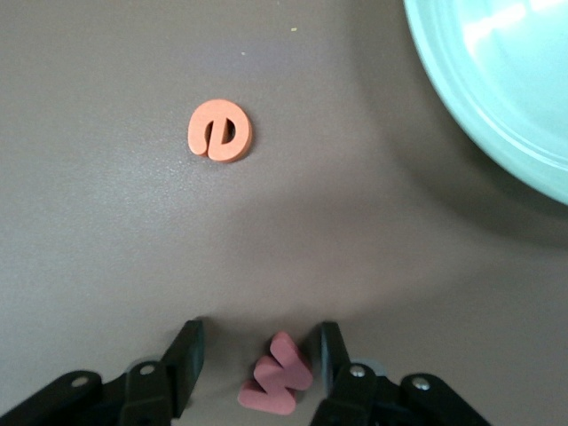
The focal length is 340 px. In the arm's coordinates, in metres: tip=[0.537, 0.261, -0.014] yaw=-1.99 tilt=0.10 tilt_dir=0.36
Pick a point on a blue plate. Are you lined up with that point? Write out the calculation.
Blue plate: pixel (493, 55)
Spot straight below the gripper: (263, 339)
Error right in the picture ≈ 0.094 m
Error up in the picture ≈ 0.122 m
Picture right, in the arm's axes = (cos(yaw), sin(yaw)) = (cos(-1.99), sin(-1.99)) = (-0.407, -0.913)
Picture up, in the arm's axes = (-sin(yaw), cos(yaw)) = (0.913, -0.407)
Move = error right × picture right + error up × picture up = 0.094 × (-0.407, -0.913) + 0.122 × (0.913, -0.407) = (0.073, -0.135) m
Target = tip + move = (0.537, 0.261) + (0.073, -0.135) = (0.610, 0.126) m
Distance to move = √(0.073² + (-0.135)²) = 0.153 m
Lined up (within 0.02 m)? 0.153 ≥ 0.02, so no
